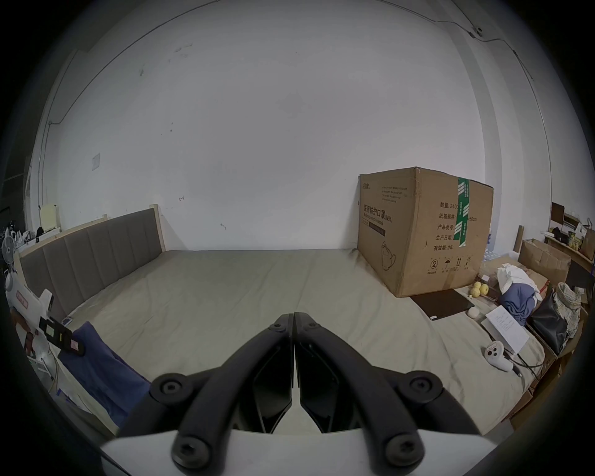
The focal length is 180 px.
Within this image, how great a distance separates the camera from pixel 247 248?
1.20 m

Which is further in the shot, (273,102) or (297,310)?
(273,102)

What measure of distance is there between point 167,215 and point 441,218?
1.67 m

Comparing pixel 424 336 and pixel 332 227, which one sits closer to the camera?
pixel 424 336

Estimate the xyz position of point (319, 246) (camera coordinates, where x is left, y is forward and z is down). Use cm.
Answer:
(-15.1, 119.9, 5.3)

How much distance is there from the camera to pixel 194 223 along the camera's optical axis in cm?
115.0

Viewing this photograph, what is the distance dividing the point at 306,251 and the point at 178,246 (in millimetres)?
1004

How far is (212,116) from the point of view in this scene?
0.93 metres

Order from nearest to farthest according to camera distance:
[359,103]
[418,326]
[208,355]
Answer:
[208,355], [418,326], [359,103]

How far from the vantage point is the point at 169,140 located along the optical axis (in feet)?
3.16

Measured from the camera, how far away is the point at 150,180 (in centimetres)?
104.0

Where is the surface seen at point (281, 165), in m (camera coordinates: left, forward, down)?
(0.100, 1.050, -0.458)

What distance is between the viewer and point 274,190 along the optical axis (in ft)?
3.59

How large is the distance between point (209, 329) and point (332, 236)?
3.050ft

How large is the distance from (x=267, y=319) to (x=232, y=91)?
1372 mm

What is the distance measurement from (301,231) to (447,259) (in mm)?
867

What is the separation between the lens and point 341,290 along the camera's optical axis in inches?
26.97

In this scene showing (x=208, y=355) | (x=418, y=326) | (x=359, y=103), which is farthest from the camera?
(x=359, y=103)

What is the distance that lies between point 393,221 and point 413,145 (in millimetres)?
813

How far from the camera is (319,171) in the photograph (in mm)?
1062

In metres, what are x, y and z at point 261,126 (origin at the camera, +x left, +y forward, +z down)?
(0.233, 0.973, -0.720)

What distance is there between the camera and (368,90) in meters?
0.88

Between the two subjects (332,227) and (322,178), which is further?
(332,227)
